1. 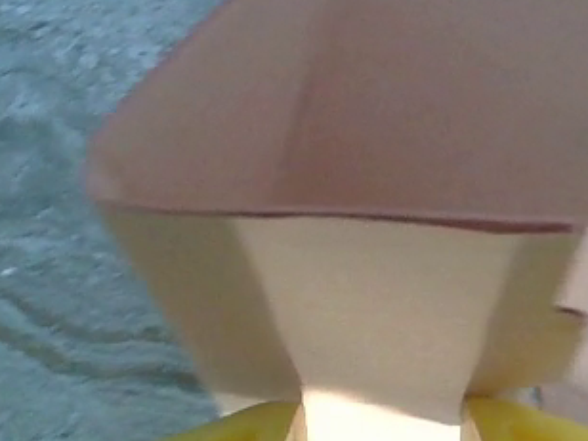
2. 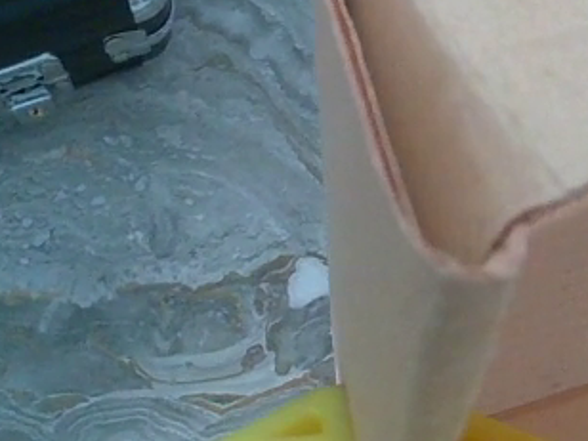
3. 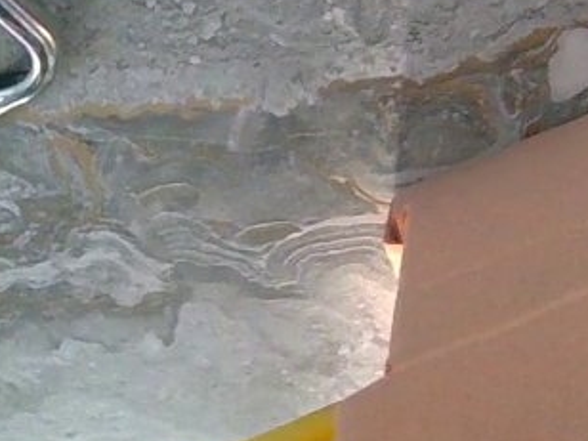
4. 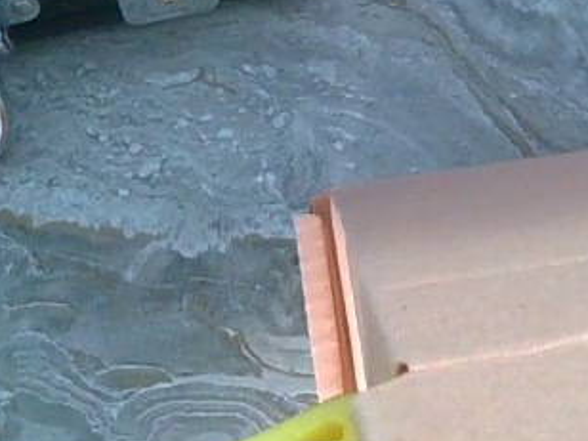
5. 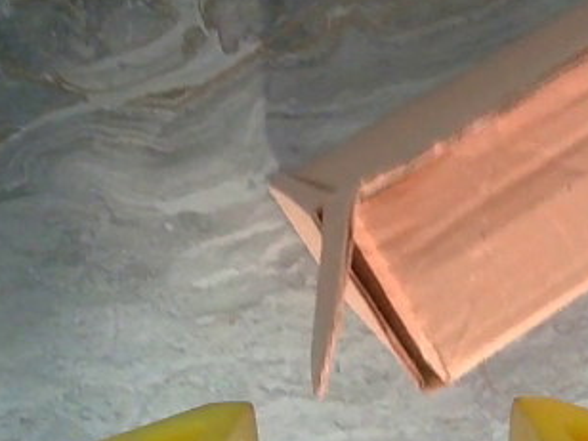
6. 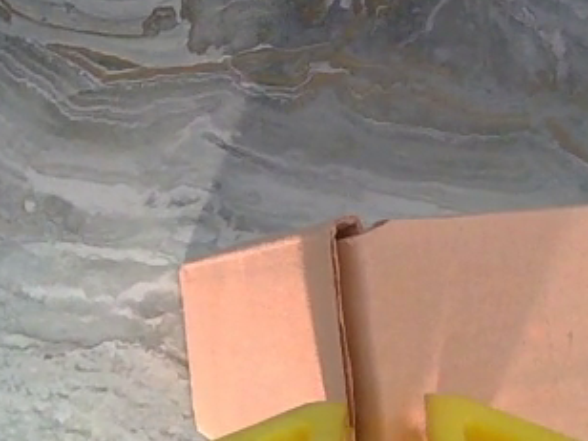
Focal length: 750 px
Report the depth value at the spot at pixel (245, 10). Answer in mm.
Approximately 203 millimeters.

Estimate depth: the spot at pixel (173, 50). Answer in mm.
The spot at pixel (173, 50) sits about 195 millimeters away.

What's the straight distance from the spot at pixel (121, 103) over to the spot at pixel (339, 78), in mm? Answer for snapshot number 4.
About 62 millimeters, straight-line.

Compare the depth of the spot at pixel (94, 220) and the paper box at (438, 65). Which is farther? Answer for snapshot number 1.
The spot at pixel (94, 220) lies farther out.

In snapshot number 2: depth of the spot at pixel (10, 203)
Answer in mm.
Around 273 millimeters.

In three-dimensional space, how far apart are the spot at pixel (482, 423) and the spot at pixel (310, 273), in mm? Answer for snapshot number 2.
Just about 198 millimeters.

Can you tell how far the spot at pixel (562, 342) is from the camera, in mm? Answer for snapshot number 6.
I'd say 105 millimeters.

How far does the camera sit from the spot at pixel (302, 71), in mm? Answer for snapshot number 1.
Maybe 79 millimeters.

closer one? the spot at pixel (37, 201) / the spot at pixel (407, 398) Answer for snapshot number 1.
The spot at pixel (407, 398), by the look of it.

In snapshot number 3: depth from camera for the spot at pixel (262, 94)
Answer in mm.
195 millimeters, roughly.

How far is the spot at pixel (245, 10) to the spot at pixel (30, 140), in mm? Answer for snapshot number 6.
Around 65 millimeters, point to point.

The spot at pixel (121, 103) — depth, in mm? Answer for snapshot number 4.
Its depth is about 216 millimeters.

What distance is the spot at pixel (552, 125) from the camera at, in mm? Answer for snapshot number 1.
It's about 75 millimeters away.

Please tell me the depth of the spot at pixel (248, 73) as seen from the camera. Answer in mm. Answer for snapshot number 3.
I'd say 194 millimeters.

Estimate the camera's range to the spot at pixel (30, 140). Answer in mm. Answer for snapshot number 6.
Somewhere near 182 millimeters.

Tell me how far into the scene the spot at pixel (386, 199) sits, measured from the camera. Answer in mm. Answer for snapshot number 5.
It's roughly 129 millimeters from the lens.

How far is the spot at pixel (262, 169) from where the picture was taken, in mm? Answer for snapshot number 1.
Looks like 75 millimeters.

